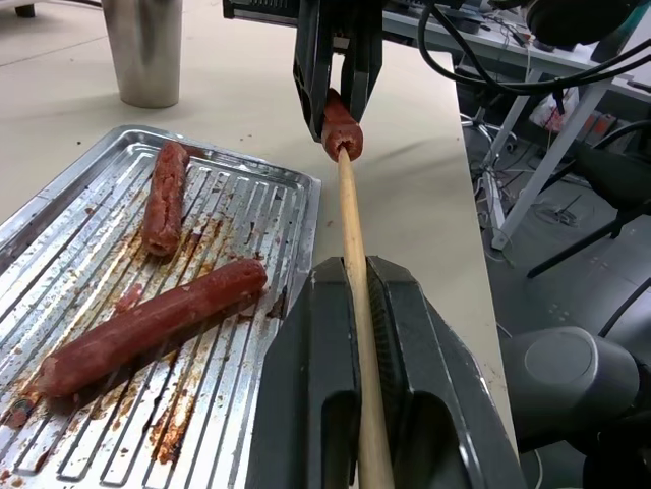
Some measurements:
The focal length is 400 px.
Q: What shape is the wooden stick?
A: It is long, thin and straight, like a rod.
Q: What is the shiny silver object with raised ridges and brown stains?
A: a metal tray
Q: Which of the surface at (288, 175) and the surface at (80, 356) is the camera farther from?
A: surface at (288, 175)
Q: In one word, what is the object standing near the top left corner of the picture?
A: cup
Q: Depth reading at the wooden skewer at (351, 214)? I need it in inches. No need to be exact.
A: 5
